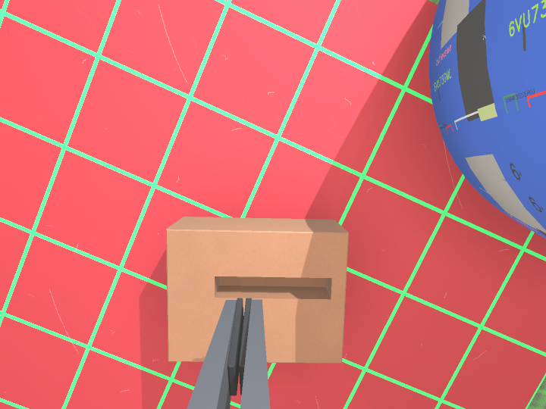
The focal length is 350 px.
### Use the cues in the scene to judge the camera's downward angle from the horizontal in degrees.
82

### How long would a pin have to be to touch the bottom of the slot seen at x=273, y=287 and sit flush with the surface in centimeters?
1.5

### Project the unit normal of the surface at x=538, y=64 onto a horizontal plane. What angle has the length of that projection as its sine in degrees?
86

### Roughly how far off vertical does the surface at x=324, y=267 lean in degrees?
90

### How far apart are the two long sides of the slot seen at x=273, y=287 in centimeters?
1.0

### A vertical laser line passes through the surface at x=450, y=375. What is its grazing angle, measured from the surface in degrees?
90

